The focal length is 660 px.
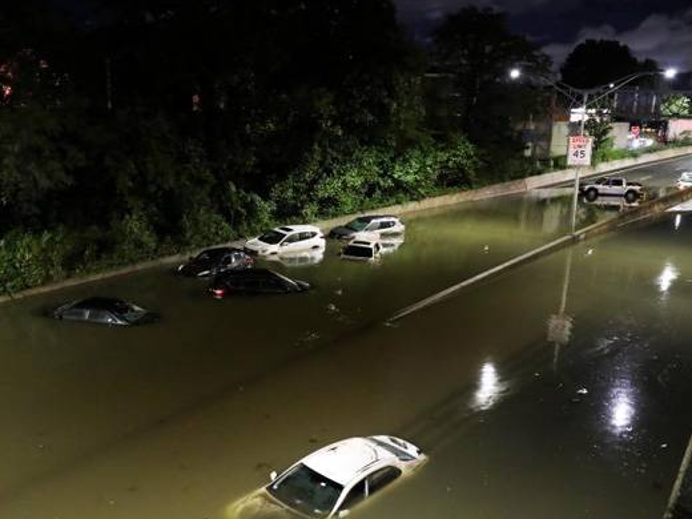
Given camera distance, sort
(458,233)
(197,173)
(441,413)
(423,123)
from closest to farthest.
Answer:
1. (441,413)
2. (197,173)
3. (458,233)
4. (423,123)

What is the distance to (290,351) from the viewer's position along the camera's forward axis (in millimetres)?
17378

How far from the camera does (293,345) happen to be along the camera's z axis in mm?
17851

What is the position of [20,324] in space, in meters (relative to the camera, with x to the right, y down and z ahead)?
(-9.57, 1.90, 18.88)

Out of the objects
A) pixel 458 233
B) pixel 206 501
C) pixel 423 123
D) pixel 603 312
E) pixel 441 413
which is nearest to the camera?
pixel 206 501

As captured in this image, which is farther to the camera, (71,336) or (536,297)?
(536,297)

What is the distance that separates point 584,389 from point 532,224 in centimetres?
2320

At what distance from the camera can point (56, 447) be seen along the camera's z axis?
12.3 m

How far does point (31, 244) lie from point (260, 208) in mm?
12754

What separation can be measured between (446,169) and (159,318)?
3201 cm

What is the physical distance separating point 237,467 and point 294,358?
520 cm

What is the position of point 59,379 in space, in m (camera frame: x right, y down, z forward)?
(-6.77, 2.84, 15.19)

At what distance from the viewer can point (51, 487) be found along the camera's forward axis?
11.1 metres

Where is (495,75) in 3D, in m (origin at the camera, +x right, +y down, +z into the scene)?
(11.06, -13.69, 50.03)

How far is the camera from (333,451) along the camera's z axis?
36.8ft

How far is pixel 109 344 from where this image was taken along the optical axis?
17.5 m

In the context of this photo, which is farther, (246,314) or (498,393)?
(246,314)

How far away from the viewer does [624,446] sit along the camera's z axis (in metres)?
13.2

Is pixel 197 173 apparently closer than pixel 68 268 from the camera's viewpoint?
No

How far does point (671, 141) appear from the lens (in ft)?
266

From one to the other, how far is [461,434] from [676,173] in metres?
57.2

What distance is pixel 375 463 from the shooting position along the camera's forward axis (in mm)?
11109

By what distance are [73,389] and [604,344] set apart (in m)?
14.0
